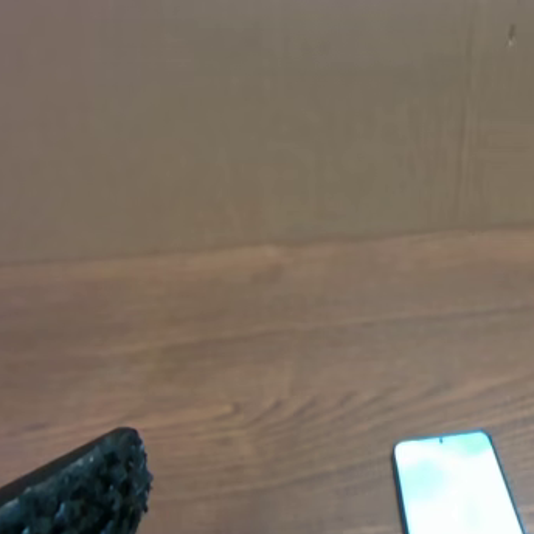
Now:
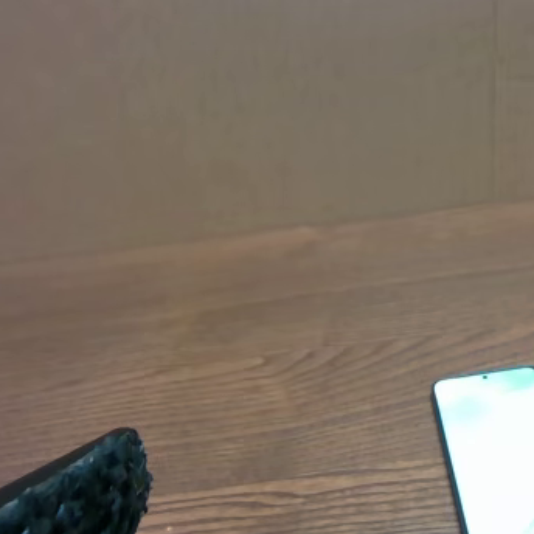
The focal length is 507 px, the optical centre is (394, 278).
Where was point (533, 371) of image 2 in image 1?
[483, 436]
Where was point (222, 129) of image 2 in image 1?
[188, 149]
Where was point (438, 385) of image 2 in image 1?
[399, 447]
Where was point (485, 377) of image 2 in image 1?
[441, 441]
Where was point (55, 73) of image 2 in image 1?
[6, 83]
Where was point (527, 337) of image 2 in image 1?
[480, 394]
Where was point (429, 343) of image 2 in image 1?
[390, 397]
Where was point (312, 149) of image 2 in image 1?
[280, 173]
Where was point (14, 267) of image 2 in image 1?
out of view
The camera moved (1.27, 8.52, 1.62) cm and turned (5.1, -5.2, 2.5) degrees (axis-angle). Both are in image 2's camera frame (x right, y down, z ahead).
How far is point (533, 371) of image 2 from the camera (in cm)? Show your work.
In image 1: (483, 436)
Lens distortion: small
Without the rotation = (483, 436) rotated by (-5.1, 5.2, -2.5) degrees = (543, 486)
Disparity in y = 486 − 371 = 115 px
Pixels from centre = 486 − 278 = 208 px
Depth = (focal length × move down − pixels from centre × move ahead) / disparity = (507 × 8.52 − 208 × 1.62) / 115 = (4319.64 − 336.96) / 115 = 3982.68 / 115 = 34.6 cm
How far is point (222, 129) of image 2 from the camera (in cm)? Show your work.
In image 1: (188, 149)
Lens distortion: small
Without the rotation = (188, 149) rotated by (-5.1, 5.2, -2.5) degrees = (239, 207)
Disparity in y = 207 − 129 = 78 px
Pixels from centre = 207 − 278 = -71 px
Depth = (focal length × move down − pixels from centre × move ahead) / disparity = (507 × 8.52 − (-71) × 1.62) / 78 = (4319.64 − (-115.02)) / 78 = 4434.66 / 78 = 56.9 cm
